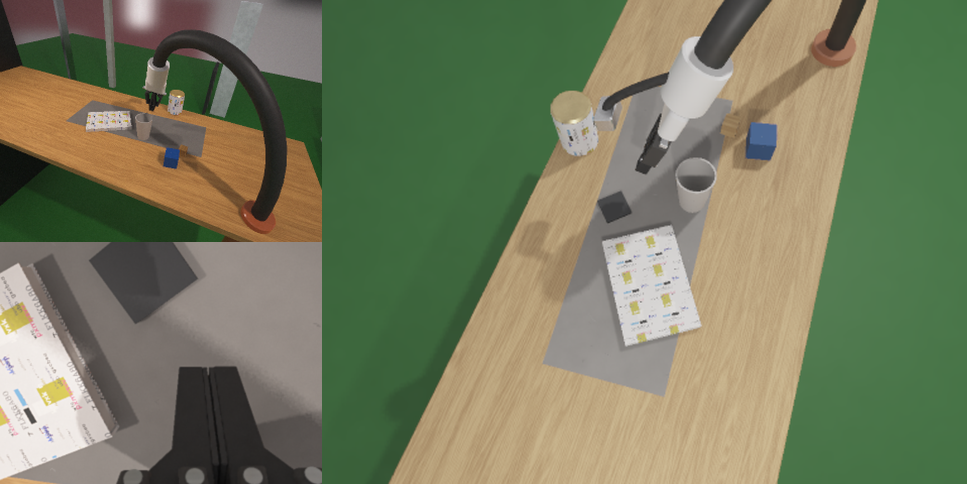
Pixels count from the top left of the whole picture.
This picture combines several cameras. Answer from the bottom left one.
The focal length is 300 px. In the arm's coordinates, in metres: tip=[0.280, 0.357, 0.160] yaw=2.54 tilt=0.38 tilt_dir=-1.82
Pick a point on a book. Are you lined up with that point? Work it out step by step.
Book: at (14, 383)
Going straight down, the gripper lands at: (213, 341)
Gap right in the picture ~ -0.136 m
Gap up in the picture ~ -0.029 m
Picture right, in the arm's axes = (cos(yaw), sin(yaw)) = (cos(2.54), sin(2.54)) = (-0.824, 0.566)
Picture up, in the arm's axes = (-sin(yaw), cos(yaw)) = (-0.566, -0.824)
Move = gap right * picture right + gap up * picture up = -0.136 * (-0.824, 0.566) + (-0.029) * (-0.566, -0.824) = (0.128, -0.053) m
New position = tip + move = (0.280, 0.357) + (0.128, -0.053) = (0.408, 0.304) m
Length of the move = sqrt(0.128**2 + (-0.053)**2) = 0.139 m
Lined up (within 0.02 m)? 0.139 >= 0.02, so no
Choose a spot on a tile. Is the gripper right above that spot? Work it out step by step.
Tile: at (143, 267)
Going straight down, the gripper lands at: (213, 341)
Gap right in the picture ~ -0.044 m
Gap up in the picture ~ 0.048 m
Picture right, in the arm's axes = (cos(yaw), sin(yaw)) = (cos(2.54), sin(2.54)) = (-0.824, 0.566)
Picture up, in the arm's axes = (-sin(yaw), cos(yaw)) = (-0.566, -0.824)
Move = gap right * picture right + gap up * picture up = -0.044 * (-0.824, 0.566) + 0.048 * (-0.566, -0.824) = (0.009, -0.064) m
New position = tip + move = (0.280, 0.357) + (0.009, -0.064) = (0.289, 0.293) m
Length of the move = sqrt(0.009**2 + (-0.064)**2) = 0.065 m
Lined up (within 0.02 m)? 0.065 >= 0.02, so no
